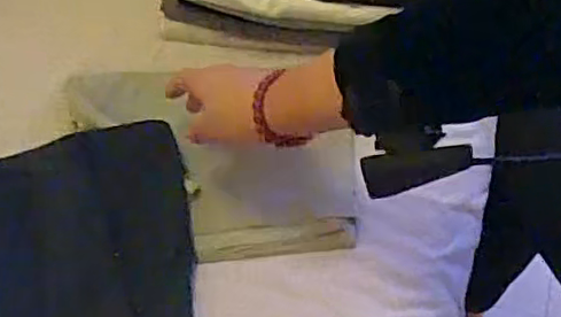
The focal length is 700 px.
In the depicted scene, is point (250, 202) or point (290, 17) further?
point (290, 17)

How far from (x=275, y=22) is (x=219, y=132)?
0.130 m

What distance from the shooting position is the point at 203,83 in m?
0.602

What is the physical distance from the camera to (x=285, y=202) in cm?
58.1

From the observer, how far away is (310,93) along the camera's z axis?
0.466m

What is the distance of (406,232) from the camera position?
22.27 inches

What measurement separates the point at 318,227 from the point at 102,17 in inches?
26.49

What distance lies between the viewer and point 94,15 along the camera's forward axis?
3.630 feet

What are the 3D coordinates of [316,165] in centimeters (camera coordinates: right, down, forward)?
(3.1, 0.6, 57.8)

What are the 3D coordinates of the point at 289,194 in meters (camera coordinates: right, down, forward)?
(0.009, 0.030, 0.582)

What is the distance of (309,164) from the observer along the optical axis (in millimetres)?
579

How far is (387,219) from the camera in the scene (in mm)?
567

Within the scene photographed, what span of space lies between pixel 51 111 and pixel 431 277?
61.8 cm

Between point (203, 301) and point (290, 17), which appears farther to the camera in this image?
point (290, 17)

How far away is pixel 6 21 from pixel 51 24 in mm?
60

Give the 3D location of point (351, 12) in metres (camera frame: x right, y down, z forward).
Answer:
(0.065, -0.131, 0.629)

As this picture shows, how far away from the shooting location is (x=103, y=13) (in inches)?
43.68

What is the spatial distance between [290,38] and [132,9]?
51.8 cm

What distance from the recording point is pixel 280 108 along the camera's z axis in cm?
47.0

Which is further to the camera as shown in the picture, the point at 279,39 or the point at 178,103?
the point at 279,39

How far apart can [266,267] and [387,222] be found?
0.336 ft
